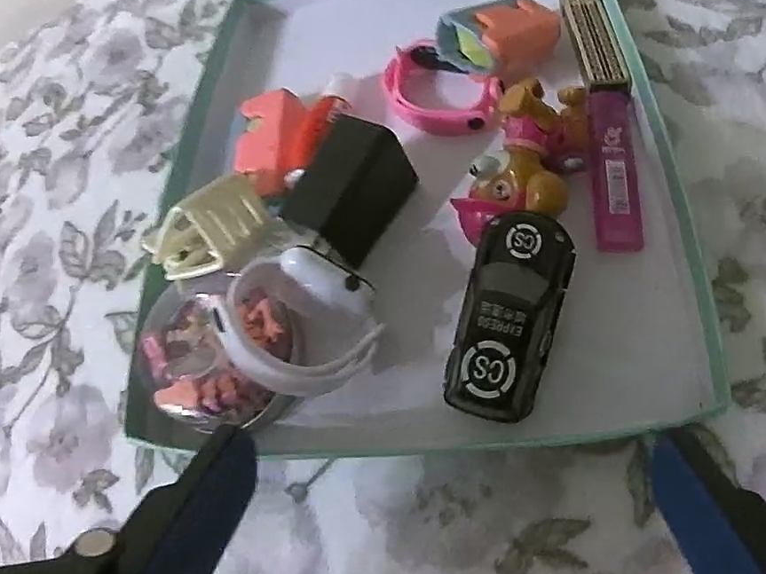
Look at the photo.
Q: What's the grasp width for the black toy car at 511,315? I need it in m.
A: 0.032 metres.
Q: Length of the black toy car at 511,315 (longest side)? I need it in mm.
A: 72 millimetres.
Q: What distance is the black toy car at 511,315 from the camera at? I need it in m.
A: 0.172 metres.
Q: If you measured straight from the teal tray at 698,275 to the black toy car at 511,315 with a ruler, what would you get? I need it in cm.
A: 7.3 centimetres.
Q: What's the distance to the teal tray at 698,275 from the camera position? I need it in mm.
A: 184 millimetres.
